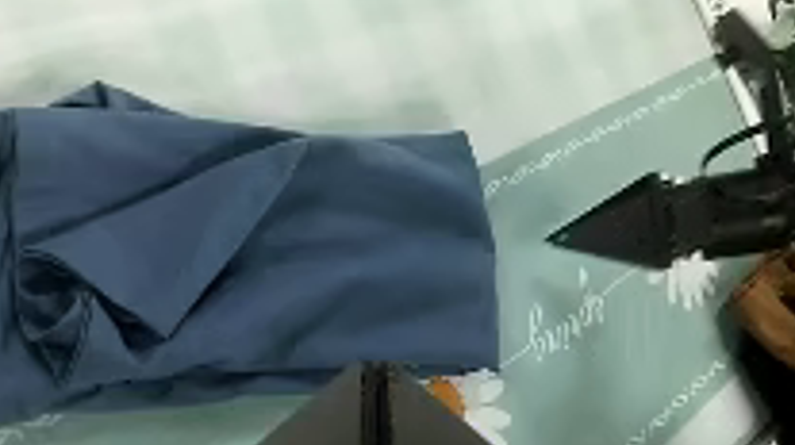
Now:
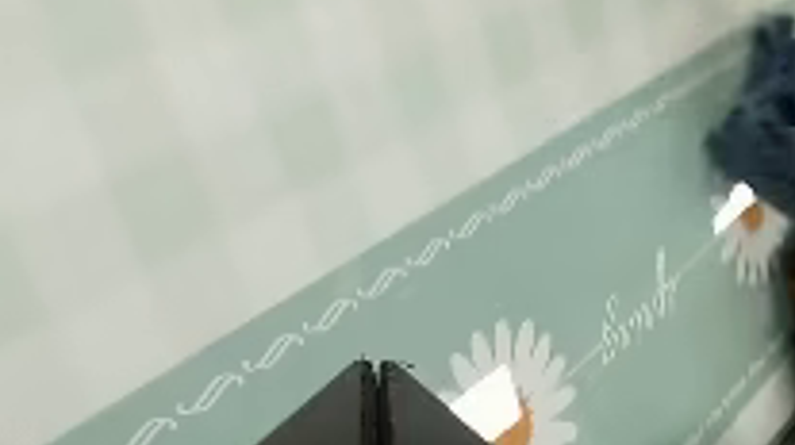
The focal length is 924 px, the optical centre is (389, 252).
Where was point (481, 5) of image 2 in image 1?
[390, 73]
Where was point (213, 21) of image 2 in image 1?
[161, 83]
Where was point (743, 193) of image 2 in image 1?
hidden
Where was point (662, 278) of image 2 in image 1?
[587, 292]
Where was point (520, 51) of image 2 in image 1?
[428, 107]
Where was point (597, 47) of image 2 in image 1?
[502, 105]
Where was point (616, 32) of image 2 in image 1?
[520, 94]
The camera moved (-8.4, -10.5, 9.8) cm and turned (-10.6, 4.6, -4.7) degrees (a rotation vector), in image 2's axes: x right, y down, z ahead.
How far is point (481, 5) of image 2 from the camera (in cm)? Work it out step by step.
Match in image 1: (390, 73)
Lens distortion: small
Corrected for the turn = (390, 73) rotated by (10.6, -4.6, 4.7) degrees = (336, -116)
Parallax in x = 336 - 481 = -145 px
Pixels from centre = 336 - 389 = -53 px
Depth = (focal length * move right - pixels from centre * move ahead) / parallax = (924 * (-8.4) - (-53) * 9.8) / (-145) = (-7761.6 - (-519.4)) / (-145) = -7242.2 / (-145) = 49.9 cm
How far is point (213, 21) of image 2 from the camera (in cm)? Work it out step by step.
Match in image 1: (161, 83)
Lens distortion: small
Corrected for the turn = (161, 83) rotated by (10.6, -4.6, 4.7) degrees = (88, -132)
Parallax in y = -132 - 21 = -153 px
Pixels from centre = -132 - 252 = -384 px
Depth = (focal length * move down - pixels from centre * move ahead) / parallax = (924 * (-10.5) - (-384) * 9.8) / (-153) = (-9702 - (-3763.2)) / (-153) = -5938.8 / (-153) = 38.8 cm
